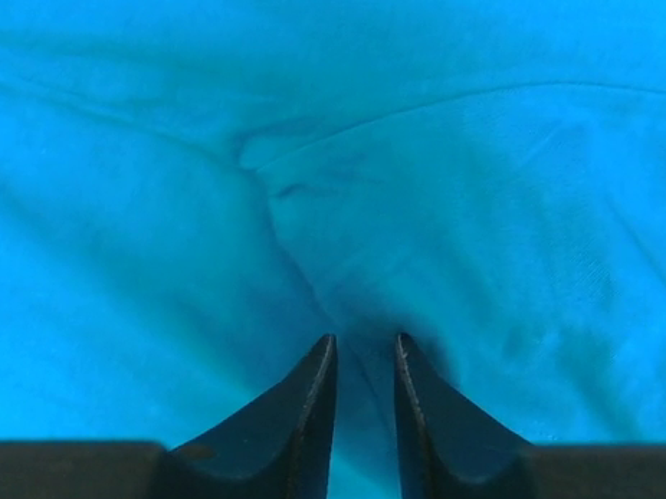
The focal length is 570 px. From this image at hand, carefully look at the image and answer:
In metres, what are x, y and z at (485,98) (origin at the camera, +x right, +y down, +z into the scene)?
(0.035, -0.035, 0.130)

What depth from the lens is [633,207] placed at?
137 mm

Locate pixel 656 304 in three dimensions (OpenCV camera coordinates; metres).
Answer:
(0.086, 0.015, 0.144)

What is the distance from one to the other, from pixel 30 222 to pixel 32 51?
0.04 metres

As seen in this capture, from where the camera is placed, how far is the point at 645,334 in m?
0.15

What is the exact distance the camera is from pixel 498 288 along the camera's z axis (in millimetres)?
145

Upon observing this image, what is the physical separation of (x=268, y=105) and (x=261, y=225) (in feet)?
0.10

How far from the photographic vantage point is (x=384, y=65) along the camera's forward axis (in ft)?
0.43

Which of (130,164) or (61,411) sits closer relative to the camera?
(130,164)

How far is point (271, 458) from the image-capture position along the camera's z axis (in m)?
0.07

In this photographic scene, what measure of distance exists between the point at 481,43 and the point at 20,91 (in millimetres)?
108

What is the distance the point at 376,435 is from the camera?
161mm

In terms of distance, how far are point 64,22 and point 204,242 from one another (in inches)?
2.29

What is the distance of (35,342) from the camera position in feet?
0.52

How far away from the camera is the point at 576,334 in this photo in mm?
148

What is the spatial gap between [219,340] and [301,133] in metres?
0.06

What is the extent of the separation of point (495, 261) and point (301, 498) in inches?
3.14

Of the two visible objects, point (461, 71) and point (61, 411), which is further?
point (61, 411)

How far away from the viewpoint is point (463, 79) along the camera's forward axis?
13.0cm

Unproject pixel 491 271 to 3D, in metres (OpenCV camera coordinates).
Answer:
(0.041, 0.006, 0.144)
